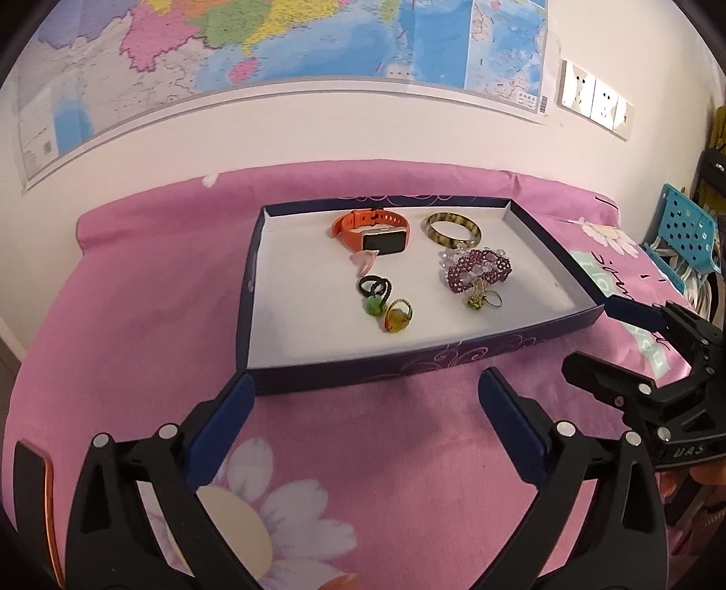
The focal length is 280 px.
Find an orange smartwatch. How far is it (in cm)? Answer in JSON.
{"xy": [389, 240], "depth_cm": 24.4}
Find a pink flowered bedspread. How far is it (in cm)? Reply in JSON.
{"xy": [391, 482], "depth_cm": 12.0}
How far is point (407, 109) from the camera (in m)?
0.298
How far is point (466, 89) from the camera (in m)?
0.281
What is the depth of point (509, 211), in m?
0.313
